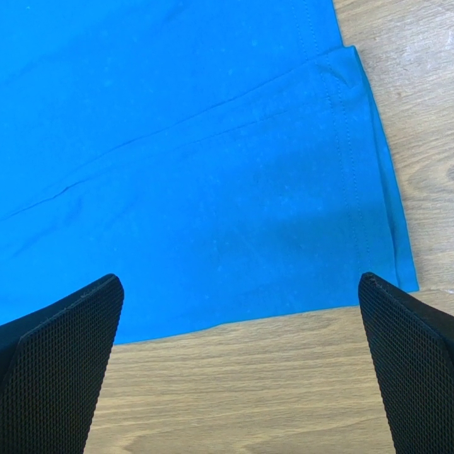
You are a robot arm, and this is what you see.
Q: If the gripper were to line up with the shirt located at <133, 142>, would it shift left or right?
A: Left
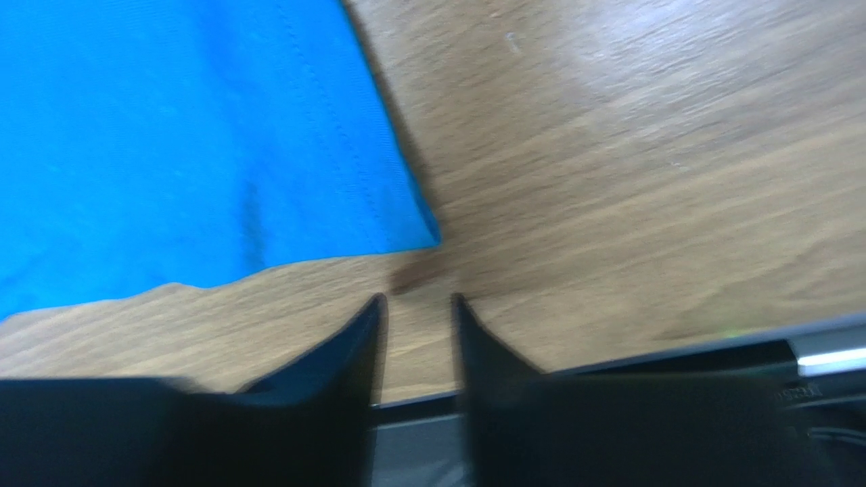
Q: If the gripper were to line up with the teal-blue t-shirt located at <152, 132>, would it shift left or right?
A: Left
